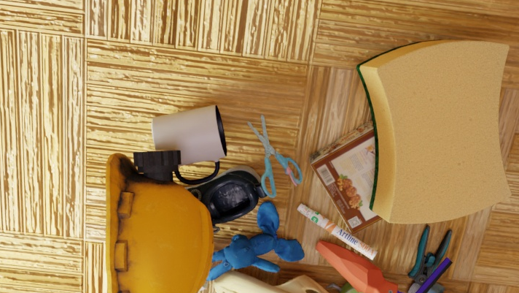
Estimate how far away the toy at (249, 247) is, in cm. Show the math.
Edges: (206, 278), (277, 231)
True size ≈ 13.8 cm
Apparent size = √((277 - 206)² + (278 - 231)²) = 85 px
Focal length ≈ 670 px
Depth = focal length × true size / apparent size = 670 × 13.8 / 85 = 108.8 cm
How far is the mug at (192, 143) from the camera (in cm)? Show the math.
Edges: (184, 110), (199, 184)
True size ≈ 11.3 cm
Apparent size = √((199 - 184)² + (184 - 110)²) = 76 px
Depth = focal length × true size / apparent size = 670 × 11.3 / 76 = 99.6 cm
